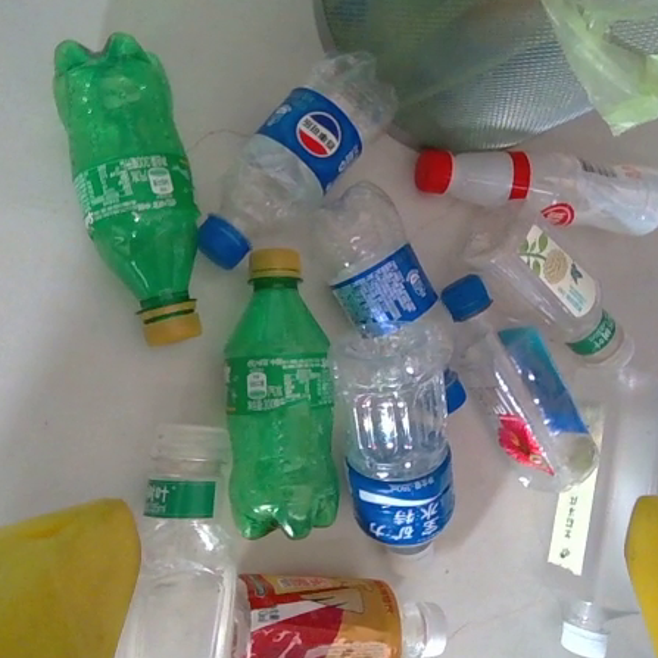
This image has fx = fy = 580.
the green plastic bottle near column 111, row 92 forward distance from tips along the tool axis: 23.7 centimeters
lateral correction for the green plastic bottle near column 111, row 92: left
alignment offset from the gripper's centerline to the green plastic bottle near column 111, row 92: 13.4 centimeters left, 4.7 centimeters up
